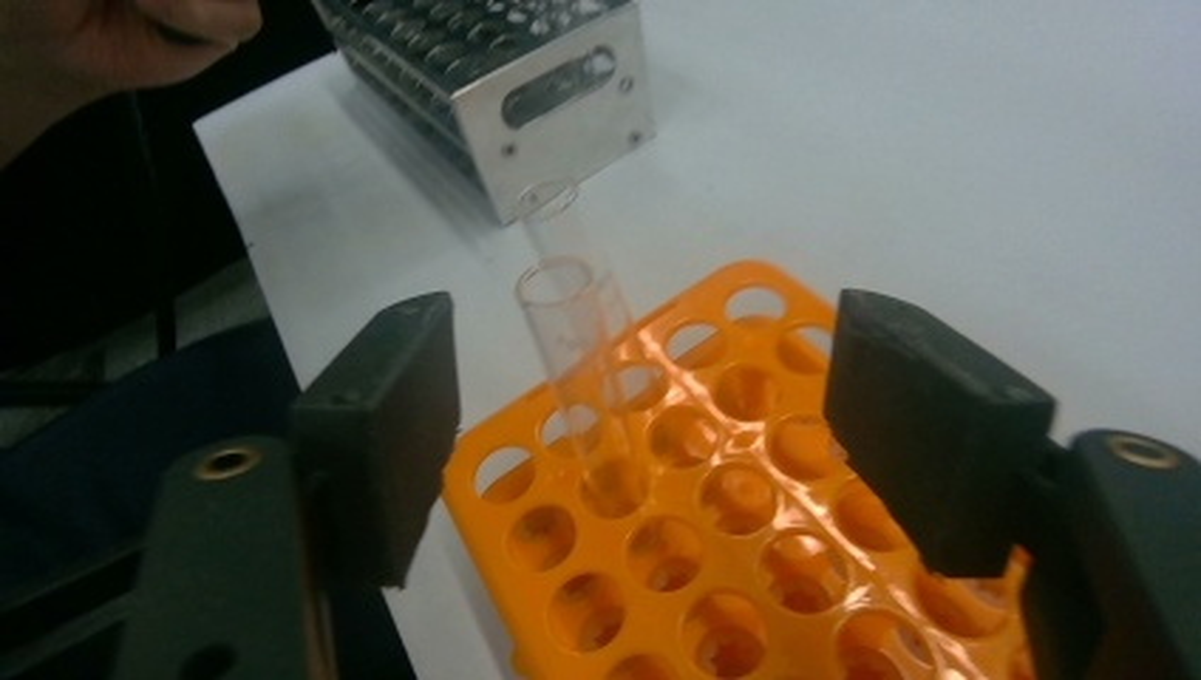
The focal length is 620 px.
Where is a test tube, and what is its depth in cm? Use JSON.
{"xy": [556, 287], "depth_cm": 11.8}
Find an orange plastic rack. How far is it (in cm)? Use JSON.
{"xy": [757, 579], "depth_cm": 13.8}
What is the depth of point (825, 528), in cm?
14.2
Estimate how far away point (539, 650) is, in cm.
13.8
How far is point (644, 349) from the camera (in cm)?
18.5
